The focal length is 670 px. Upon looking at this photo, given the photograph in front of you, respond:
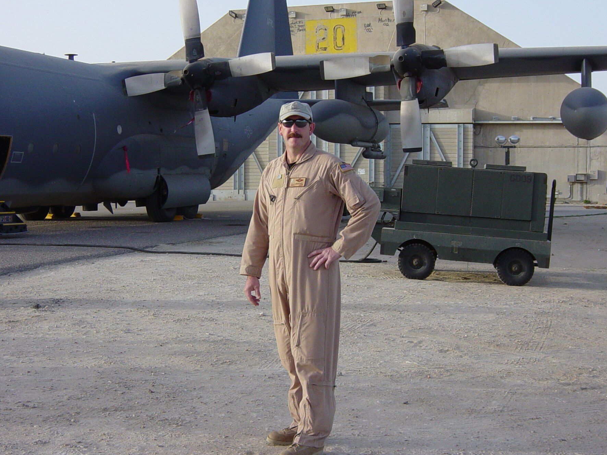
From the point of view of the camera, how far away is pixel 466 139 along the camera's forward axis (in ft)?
107

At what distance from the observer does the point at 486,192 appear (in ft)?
27.5

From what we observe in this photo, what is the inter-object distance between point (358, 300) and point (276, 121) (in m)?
14.2

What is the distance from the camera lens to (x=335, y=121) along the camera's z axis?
1450 cm

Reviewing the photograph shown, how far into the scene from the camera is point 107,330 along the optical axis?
5.58 m

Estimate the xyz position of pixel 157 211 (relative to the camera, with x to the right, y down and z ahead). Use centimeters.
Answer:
(-371, -40, 1682)

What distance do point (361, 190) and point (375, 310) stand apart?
341cm

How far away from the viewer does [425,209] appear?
8.48 meters

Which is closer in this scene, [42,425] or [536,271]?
[42,425]

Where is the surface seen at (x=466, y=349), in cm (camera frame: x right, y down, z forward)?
(127, 95, 521)

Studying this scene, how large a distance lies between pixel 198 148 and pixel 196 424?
12.1m

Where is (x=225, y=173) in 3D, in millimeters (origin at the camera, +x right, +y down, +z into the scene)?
(-2292, -1577, 19473)

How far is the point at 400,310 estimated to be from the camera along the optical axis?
6569 millimetres

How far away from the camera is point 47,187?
13.5 m

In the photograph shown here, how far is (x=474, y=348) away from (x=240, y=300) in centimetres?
263

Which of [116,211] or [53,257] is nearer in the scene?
[53,257]

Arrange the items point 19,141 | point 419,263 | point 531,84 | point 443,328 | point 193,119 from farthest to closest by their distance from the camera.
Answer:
point 531,84
point 193,119
point 19,141
point 419,263
point 443,328

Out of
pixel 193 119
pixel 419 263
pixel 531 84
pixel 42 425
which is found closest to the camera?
pixel 42 425

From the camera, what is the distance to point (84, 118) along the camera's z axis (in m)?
13.7

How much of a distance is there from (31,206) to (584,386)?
12.5 m

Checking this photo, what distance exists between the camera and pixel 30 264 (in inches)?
358

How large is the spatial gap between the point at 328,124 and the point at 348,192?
11325 mm

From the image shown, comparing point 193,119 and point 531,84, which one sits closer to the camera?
point 193,119
